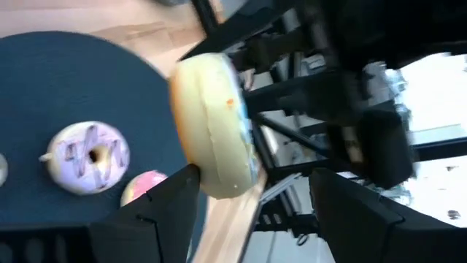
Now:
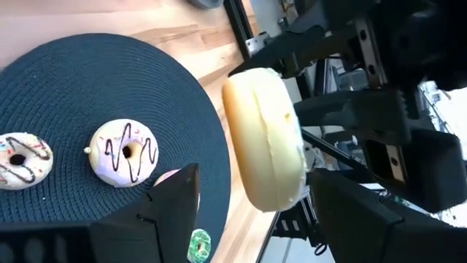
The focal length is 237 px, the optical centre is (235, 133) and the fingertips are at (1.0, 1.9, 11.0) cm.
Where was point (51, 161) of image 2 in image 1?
[5, 171]
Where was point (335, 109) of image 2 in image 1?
[288, 93]
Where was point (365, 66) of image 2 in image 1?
[321, 51]
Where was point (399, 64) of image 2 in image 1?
[348, 45]
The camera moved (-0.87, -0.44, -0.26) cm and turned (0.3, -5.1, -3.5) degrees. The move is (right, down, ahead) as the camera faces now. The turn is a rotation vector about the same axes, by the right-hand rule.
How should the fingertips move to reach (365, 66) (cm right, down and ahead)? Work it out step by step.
Same point in image 1: (321, 51)
Lens distortion: small, but the point shifts too little to triangulate reliably
Depth by eye ≈ 14.1 cm
Right of the camera = (x − centre x) × depth / focal length = (365 − 235) × 14.1 / 237 = 7.7 cm
Down from the camera = (y − centre y) × depth / focal length = (66 − 133) × 14.1 / 237 = -4.0 cm
Offset = (right, down, depth) − fingertips = (7.7, -4.0, 14.1) − (1.0, 1.9, 11.0) = (6.7, -5.9, 3.1) cm
Would closing now pinch that exact spot? no
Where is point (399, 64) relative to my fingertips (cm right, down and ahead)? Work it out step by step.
Same point in image 1: (348, 45)
Lens distortion: small, but the point shifts too little to triangulate reliably
Depth by eye ≈ 12.5 cm
Right of the camera ≈ 8.8 cm
Down from the camera ≈ -3.7 cm
Offset = (right, down, depth) − fingertips = (8.8, -3.7, 12.5) − (1.0, 1.9, 11.0) = (7.8, -5.6, 1.5) cm
Would closing now pinch that exact spot? no
